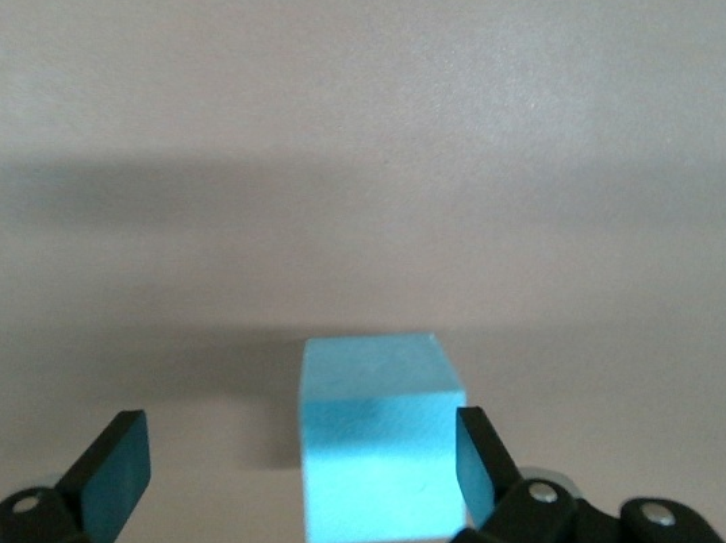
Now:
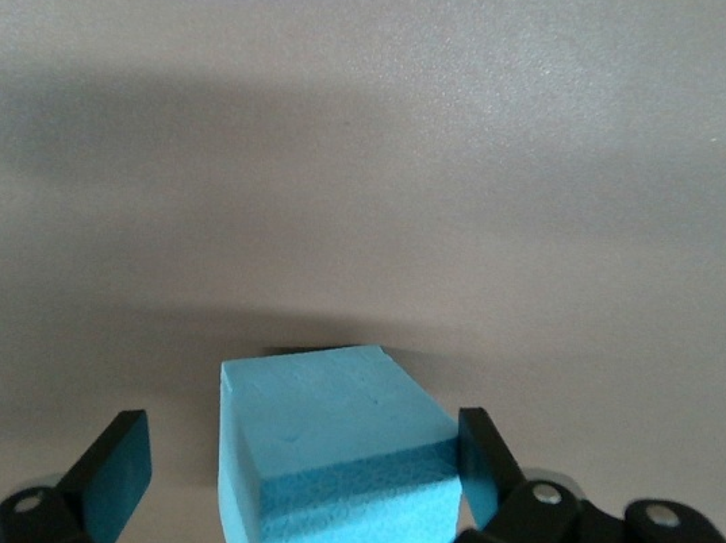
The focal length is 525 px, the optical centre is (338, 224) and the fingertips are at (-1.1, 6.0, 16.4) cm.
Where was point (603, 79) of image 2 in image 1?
[575, 105]
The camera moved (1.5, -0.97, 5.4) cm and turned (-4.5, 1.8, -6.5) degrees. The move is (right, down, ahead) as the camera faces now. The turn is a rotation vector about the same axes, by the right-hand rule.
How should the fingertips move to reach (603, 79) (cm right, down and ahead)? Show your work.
Match in image 1: (575, 105)
Lens distortion: small
Corrected for the turn = (575, 105) rotated by (4.5, -1.8, 6.5) degrees = (574, 90)
Parallax in x = 574 - 603 = -29 px
Pixels from centre = 574 - 338 = 236 px
Depth = (focal length * move right - pixels from centre * move ahead) / parallax = (525 * 1.5 - 236 * 5.4) / (-29) = (787.5 - 1274.4) / (-29) = -486.9 / (-29) = 16.8 cm
Right of the camera ~ 8.6 cm
Down from the camera ~ -4.8 cm
Offset = (right, down, depth) - fingertips = (8.6, -4.8, 16.8) - (-1.1, 6.0, 16.4) = (9.7, -10.8, 0.4) cm
If I closed now, would that point be between the fingertips? no
